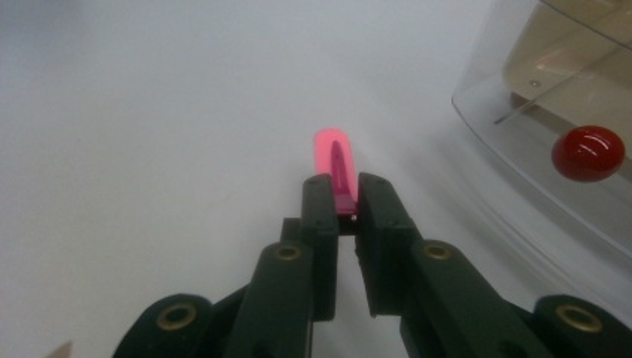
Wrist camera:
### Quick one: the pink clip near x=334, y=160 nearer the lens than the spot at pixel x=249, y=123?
yep

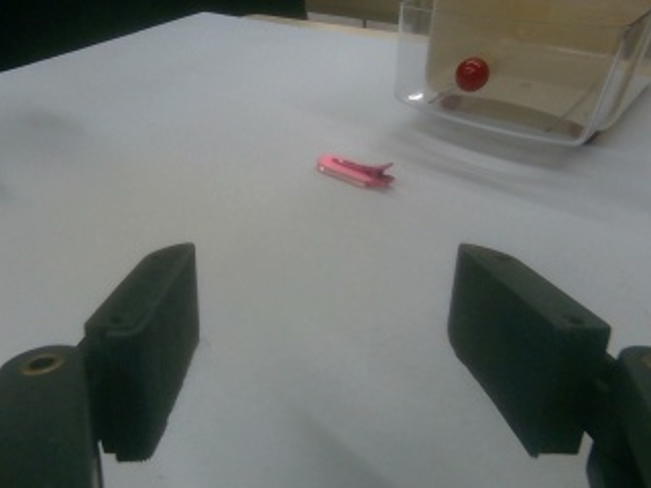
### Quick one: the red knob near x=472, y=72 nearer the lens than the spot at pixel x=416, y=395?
nope

